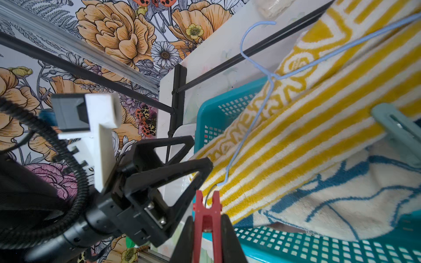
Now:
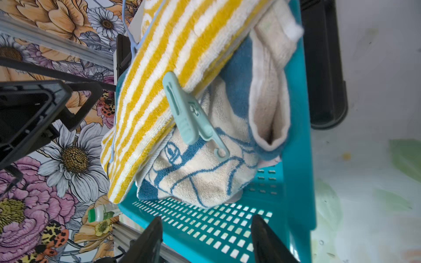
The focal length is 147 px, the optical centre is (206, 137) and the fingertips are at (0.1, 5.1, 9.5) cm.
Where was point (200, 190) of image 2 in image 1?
[349, 219]
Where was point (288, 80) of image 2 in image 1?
out of view
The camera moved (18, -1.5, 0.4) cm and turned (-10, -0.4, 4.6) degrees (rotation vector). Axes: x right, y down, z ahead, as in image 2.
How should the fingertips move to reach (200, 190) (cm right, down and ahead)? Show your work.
Match in image 1: (349, 219)
Lens distortion: small
Without the rotation = (349, 219) rotated by (10, 0.4, -4.6) degrees = (346, 178)
Parallax in x = 346 − 200 = 146 px
Pixels from centre = 346 − 206 = 140 px
Depth = (focal length × move right − pixels from centre × move ahead) / parallax = (147 × 18 − 140 × 0.4) / 146 = (2646 − 56) / 146 = 2590 / 146 = 17.7 cm
Right of the camera ≈ -0.7 cm
Down from the camera ≈ 5.9 cm
From the fingertips = (right, down, depth) − fingertips = (-0.7, 5.9, 17.7) − (0.1, 5.1, 9.5) = (-0.8, 0.8, 8.2) cm
Between the fingers? no
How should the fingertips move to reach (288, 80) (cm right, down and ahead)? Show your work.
Match in image 1: out of view, so can't triangulate
Depth ≈ 9.2 cm
Right of the camera ≈ 5.1 cm
Down from the camera ≈ -3.3 cm
From the fingertips = (right, down, depth) − fingertips = (5.1, -3.3, 9.2) − (0.1, 5.1, 9.5) = (5.0, -8.4, -0.3) cm
Between the fingers? no
